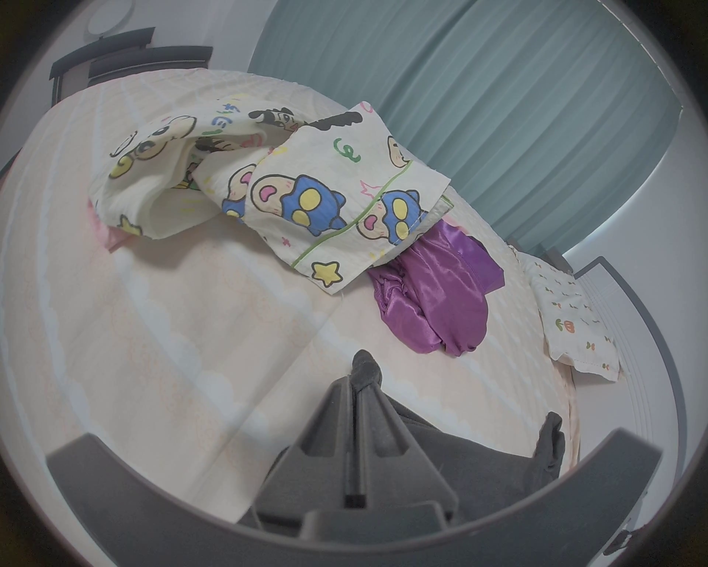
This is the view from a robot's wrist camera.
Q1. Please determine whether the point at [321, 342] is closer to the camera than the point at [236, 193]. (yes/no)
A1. No

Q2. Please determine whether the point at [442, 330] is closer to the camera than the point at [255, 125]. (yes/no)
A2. No

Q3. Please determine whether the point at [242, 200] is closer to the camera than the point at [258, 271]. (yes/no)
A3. Yes

